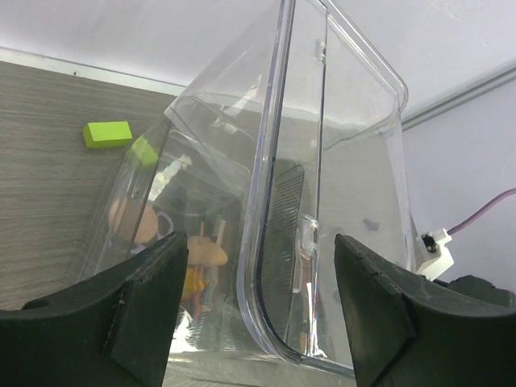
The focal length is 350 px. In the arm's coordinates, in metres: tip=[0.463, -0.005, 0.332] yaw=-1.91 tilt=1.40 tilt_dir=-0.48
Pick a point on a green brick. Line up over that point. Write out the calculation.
Green brick: at (105, 135)
Spot straight below the gripper: (74, 318)
Gap right in the image ≈ -0.020 m (measured in the arm's xy plane; from this camera angle, the point appears right of the landing spot)
Gap up in the image ≈ 0.210 m
Image right, in the arm's axes = (cos(yaw), sin(yaw)) = (cos(-1.91), sin(-1.91)) = (-0.333, -0.943)
Image up, in the arm's axes = (-sin(yaw), cos(yaw)) = (0.943, -0.333)
Move = gap right * image right + gap up * image up = -0.020 * (-0.333, -0.943) + 0.210 * (0.943, -0.333) = (0.205, -0.051) m
New position = tip + move = (0.463, -0.005) + (0.205, -0.051) = (0.668, -0.056) m
Length of the move = sqrt(0.205^2 + (-0.051)^2) = 0.211 m
Lined up before moving (within 0.02 m)? 0.211 >= 0.02, so no
